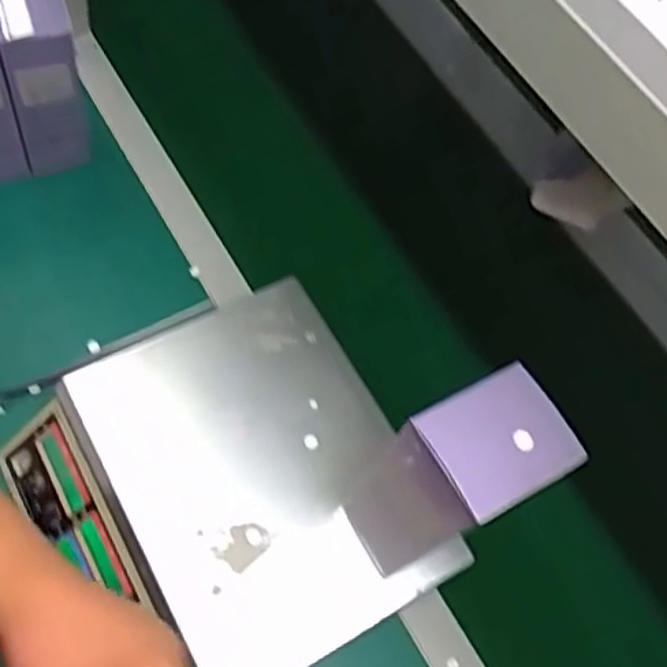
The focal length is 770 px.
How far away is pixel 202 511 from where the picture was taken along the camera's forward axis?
1.910 feet

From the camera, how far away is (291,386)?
0.640 meters

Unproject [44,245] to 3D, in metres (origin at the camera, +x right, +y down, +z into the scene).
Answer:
(-0.294, -0.090, 0.758)

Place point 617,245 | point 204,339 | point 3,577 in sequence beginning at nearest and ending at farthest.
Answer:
1. point 3,577
2. point 204,339
3. point 617,245

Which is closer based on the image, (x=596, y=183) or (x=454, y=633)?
(x=454, y=633)

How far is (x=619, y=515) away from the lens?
78.9cm

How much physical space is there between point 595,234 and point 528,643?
0.430 metres

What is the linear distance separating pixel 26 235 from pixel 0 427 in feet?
0.658

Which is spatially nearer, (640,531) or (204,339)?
(204,339)

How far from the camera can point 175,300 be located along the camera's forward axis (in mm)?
767

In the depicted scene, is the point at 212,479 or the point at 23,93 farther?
the point at 23,93

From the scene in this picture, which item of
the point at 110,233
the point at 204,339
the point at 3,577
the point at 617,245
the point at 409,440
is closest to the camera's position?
the point at 3,577

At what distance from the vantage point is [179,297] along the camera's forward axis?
76.8 centimetres

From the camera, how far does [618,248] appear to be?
85.9 cm

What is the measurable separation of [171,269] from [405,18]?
2.258 feet

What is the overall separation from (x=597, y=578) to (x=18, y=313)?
61.5cm

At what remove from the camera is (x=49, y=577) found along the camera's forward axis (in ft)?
1.330

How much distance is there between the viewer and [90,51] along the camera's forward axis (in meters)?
0.865

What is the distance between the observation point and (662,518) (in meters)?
0.779

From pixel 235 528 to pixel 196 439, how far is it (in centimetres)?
7.7

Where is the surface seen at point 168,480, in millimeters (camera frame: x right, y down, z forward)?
(-128, 114, 592)

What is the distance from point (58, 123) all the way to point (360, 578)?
1.628 ft

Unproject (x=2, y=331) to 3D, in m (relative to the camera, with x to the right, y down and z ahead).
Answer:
(-0.323, -0.002, 0.724)
